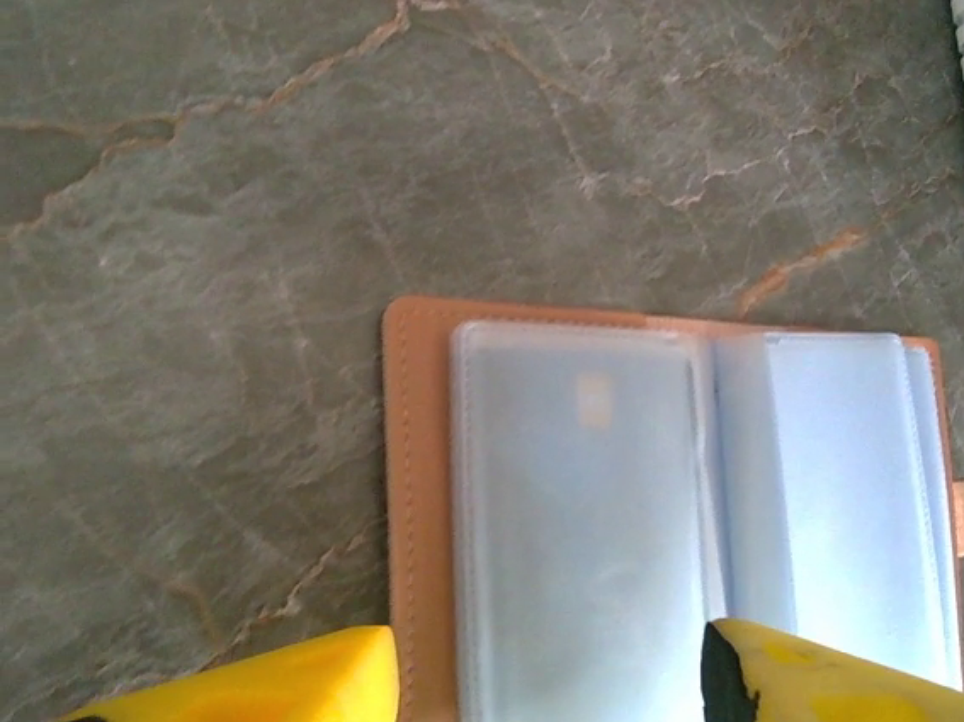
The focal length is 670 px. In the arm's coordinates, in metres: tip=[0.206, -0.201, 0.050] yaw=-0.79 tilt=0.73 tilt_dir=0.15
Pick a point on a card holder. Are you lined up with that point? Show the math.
Card holder: at (680, 544)
Going straight down, the gripper lands at: (468, 619)
Gap right in the picture ≈ 0.046 m
Gap up in the picture ≈ 0.011 m
Picture right, in the arm's axes = (cos(yaw), sin(yaw)) = (cos(-0.79), sin(-0.79)) = (0.704, -0.710)
Picture up, in the arm's axes = (-sin(yaw), cos(yaw)) = (0.710, 0.704)
Move = gap right × picture right + gap up × picture up = 0.046 × (0.704, -0.710) + 0.011 × (0.710, 0.704) = (0.040, -0.025) m
Goal = tip + move = (0.206, -0.201) + (0.040, -0.025) = (0.246, -0.226) m
Distance to move = √(0.040² + (-0.025)²) = 0.047 m
Lined up (within 0.02 m)? 0.047 ≥ 0.02, so no
